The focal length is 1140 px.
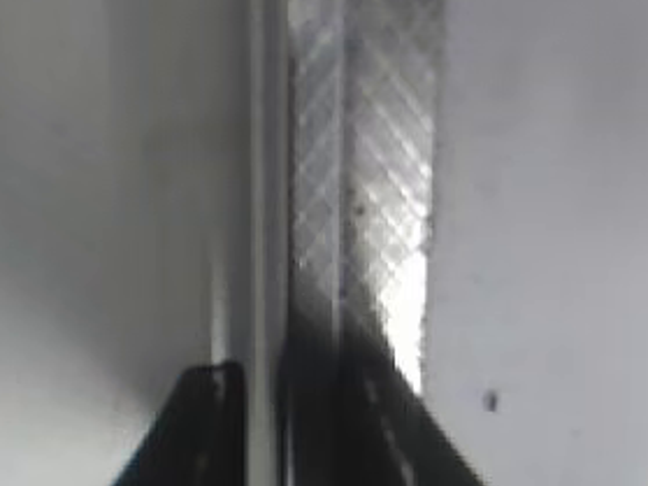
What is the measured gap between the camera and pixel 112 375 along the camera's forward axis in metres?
0.124

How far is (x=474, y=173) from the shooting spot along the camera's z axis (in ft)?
0.388

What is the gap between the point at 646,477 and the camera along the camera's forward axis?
14.5 centimetres

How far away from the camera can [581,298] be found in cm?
13.0

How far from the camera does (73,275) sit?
0.385 feet

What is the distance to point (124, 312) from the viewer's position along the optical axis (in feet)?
0.396

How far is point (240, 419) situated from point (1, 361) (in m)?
0.031

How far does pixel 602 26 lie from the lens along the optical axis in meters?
0.115

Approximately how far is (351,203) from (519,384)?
35 mm

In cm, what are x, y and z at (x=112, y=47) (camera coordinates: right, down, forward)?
(-2.0, -1.9, 10.7)

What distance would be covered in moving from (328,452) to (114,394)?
24 millimetres

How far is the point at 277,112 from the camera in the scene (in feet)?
0.352

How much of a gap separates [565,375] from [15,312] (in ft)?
0.204

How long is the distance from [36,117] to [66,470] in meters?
0.042

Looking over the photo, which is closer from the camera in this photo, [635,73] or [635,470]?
[635,73]

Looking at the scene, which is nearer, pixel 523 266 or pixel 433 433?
pixel 433 433

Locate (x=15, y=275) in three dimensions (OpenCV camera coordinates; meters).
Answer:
(-0.032, 0.003, 0.116)

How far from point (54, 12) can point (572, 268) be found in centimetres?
6.2

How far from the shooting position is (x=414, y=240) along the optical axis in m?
0.117

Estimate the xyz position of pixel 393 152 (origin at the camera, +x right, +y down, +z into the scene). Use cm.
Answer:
(0.7, -0.9, 11.2)
